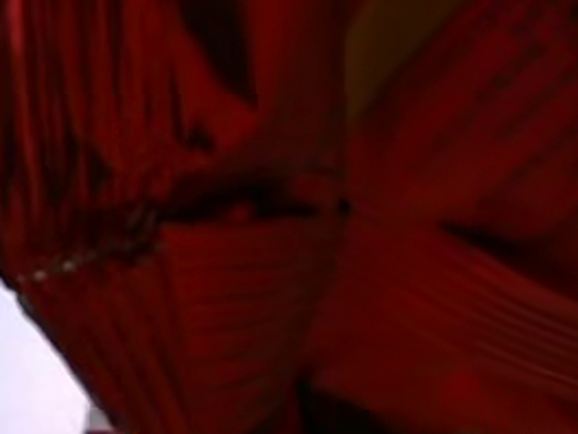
**Please determine how far apart pixel (73, 132) and pixel (379, 185) are. Report lengths in centimetres.**
around 4.6 cm

**Determine the distance from pixel (443, 44) to pixel (377, 301). Report lengths in centimetres.**
around 2.9 cm

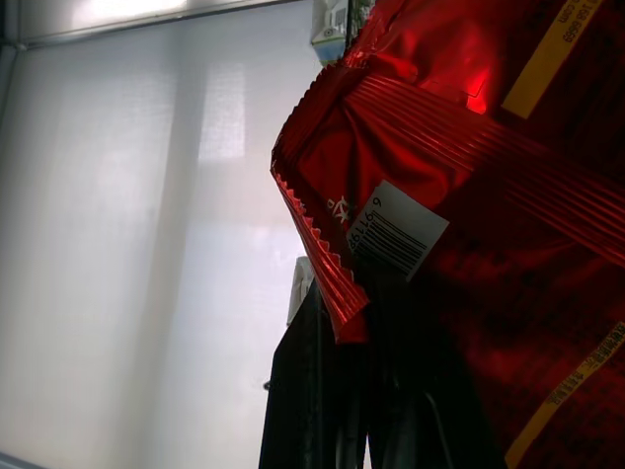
**Please determine how far apart pixel (573, 311) and pixel (534, 320) are. Report lengths in centimetres.**
around 0.9 cm

**Determine the distance from pixel (511, 150) to pixel (521, 105). Report lengths in centimetres.**
around 1.1 cm

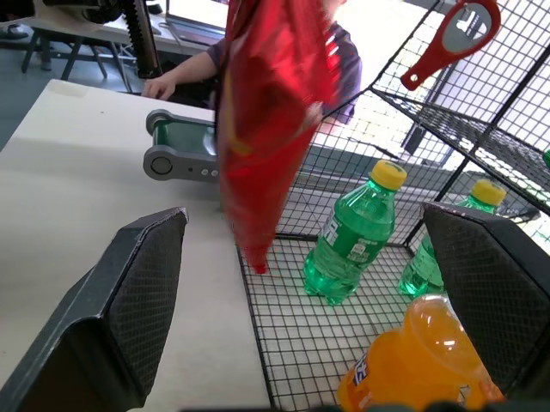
**Please determine how far apart pixel (158, 166) and pixel (258, 356) are. Report lengths in centimetres.**
around 21.6 cm

**Determine the distance from pixel (192, 159) to pixel (241, 333). Report lengths in centimetres.**
around 18.7 cm

